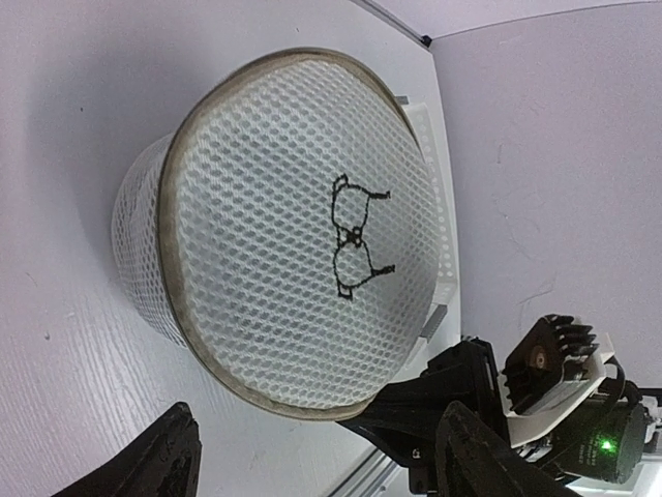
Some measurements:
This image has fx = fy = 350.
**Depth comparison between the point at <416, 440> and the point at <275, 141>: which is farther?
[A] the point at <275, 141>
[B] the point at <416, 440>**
B

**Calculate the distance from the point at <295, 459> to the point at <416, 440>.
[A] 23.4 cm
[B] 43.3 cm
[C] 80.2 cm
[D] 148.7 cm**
A

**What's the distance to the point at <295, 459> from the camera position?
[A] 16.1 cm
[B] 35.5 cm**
B

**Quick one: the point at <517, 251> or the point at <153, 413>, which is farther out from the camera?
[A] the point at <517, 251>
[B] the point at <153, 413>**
A

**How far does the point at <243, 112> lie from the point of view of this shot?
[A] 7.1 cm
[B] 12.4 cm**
B

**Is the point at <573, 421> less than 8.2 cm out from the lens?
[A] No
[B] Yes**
A

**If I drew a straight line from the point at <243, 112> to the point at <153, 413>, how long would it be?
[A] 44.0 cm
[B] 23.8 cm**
B

